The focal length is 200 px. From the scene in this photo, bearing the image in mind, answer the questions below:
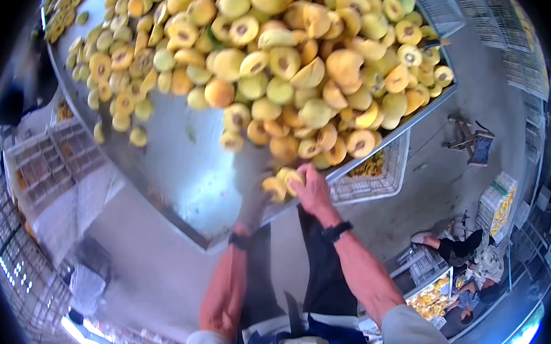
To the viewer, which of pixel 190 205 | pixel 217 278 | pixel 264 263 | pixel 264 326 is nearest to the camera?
pixel 217 278

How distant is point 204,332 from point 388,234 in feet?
4.619

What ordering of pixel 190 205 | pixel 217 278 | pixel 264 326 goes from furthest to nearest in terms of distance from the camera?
pixel 190 205 > pixel 264 326 > pixel 217 278

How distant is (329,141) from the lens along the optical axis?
43.2cm

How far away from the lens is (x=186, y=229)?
26.00 inches

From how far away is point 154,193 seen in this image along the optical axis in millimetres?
599

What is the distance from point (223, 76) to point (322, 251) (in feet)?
1.730

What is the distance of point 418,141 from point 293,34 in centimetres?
99.6

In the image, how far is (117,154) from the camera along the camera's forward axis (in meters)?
0.511

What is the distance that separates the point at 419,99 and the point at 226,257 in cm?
59.7

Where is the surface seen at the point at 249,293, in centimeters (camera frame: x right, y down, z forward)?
(-9.0, 41.8, 57.0)

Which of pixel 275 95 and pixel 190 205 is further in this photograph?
pixel 190 205

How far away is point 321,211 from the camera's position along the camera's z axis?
405 millimetres

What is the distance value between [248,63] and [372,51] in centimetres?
24.5

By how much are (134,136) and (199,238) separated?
43.4 centimetres

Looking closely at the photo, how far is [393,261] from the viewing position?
1364mm

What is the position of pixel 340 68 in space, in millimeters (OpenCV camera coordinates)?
(120, -194, 309)

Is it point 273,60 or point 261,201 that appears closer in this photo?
point 273,60

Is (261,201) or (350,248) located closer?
(350,248)

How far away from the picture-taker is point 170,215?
2.118ft

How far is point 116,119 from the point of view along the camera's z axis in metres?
0.435

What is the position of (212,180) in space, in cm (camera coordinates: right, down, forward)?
(-19.6, 2.5, 58.4)

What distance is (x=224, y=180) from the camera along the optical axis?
0.587 metres
